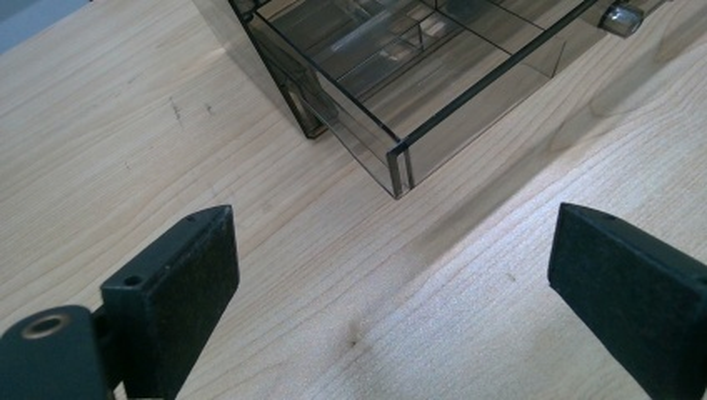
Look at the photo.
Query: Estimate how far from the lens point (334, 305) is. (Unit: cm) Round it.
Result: 15 centimetres
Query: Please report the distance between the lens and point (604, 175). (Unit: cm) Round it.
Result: 15 centimetres
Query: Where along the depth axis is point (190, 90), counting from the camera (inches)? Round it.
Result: 10 inches
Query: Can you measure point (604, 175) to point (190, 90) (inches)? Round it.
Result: 10 inches
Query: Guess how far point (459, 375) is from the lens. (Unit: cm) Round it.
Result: 12 centimetres
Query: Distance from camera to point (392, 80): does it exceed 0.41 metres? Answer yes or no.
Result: no
